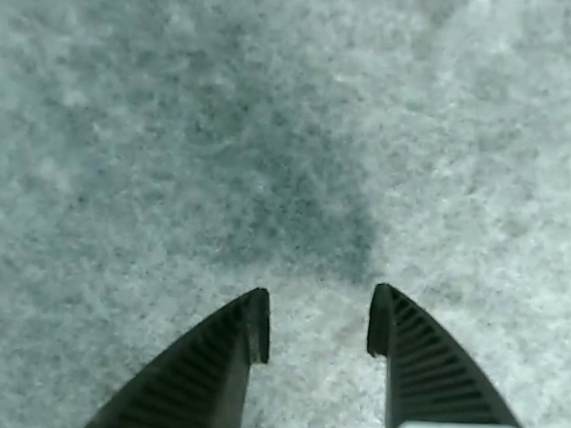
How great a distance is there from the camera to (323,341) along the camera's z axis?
0.134 meters

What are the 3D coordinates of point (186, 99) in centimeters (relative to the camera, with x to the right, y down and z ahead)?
(-2.7, -3.1, 12.7)

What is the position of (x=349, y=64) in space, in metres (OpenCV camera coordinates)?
(0.017, -0.041, 0.125)

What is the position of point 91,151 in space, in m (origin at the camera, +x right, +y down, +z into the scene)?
(-0.052, -0.017, 0.129)

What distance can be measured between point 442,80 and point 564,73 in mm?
34

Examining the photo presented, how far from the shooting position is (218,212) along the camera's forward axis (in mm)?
130

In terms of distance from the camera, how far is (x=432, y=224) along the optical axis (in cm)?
13.0

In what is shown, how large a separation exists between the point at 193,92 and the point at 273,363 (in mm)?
79

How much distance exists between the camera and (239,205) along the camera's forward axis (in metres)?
0.130

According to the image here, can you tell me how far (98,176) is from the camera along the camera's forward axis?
0.129 m

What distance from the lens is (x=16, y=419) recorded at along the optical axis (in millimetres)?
137

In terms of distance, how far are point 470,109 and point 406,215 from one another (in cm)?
3.4

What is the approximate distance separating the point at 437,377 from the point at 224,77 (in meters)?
0.090

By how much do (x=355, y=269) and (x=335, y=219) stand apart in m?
0.015

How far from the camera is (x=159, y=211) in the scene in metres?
0.130

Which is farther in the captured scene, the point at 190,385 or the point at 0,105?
the point at 0,105

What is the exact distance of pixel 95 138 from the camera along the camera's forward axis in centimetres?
12.8

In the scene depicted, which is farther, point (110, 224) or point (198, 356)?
point (110, 224)

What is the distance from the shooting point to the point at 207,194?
130 millimetres

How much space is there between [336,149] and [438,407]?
0.071m

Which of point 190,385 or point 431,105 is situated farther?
point 431,105
